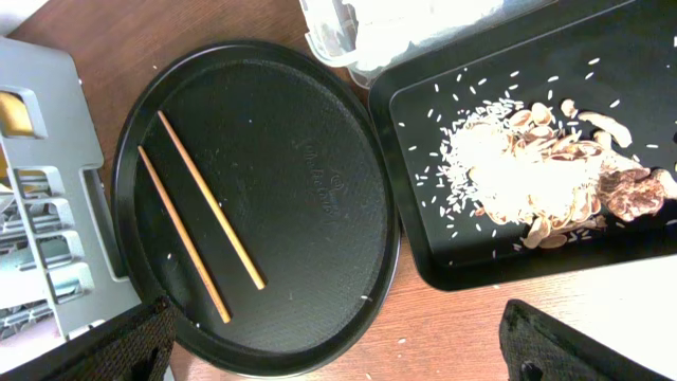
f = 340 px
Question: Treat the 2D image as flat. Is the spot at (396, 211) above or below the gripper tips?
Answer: Above

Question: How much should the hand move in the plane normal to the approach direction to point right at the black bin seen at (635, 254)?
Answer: Right 213mm / down 72mm

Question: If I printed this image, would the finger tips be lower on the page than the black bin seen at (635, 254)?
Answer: Yes

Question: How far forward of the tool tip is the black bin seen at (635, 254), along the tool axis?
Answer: About 131mm

